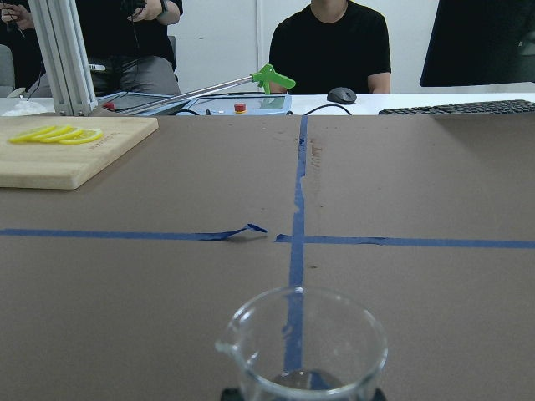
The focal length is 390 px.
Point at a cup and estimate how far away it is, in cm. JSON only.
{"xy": [303, 341], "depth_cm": 21.6}
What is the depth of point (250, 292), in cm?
25.7
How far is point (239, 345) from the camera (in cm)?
21.4
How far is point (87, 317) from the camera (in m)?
0.239
